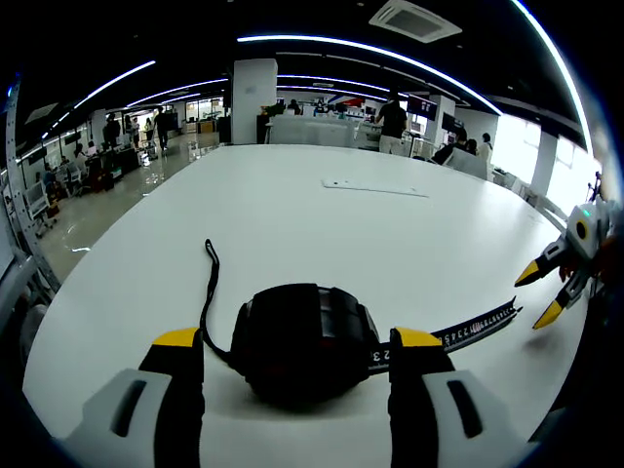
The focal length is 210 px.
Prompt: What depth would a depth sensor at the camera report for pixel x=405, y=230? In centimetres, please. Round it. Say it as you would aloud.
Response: thirty-two centimetres

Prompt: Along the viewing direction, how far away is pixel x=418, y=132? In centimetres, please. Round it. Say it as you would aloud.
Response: three hundred centimetres

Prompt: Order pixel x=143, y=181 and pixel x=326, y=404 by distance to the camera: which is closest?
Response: pixel x=326, y=404

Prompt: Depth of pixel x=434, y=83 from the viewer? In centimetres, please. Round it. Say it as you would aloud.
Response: three hundred sixty-four centimetres

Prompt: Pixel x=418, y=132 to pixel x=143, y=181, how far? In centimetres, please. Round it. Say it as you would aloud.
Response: four hundred ninety centimetres

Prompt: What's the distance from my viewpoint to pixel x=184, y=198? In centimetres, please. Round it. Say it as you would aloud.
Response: thirty-eight centimetres

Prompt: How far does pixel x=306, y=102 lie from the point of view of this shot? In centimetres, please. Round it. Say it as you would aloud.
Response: five hundred twelve centimetres

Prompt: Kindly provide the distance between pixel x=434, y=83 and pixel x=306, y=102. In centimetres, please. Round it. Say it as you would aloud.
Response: three hundred eighty-two centimetres

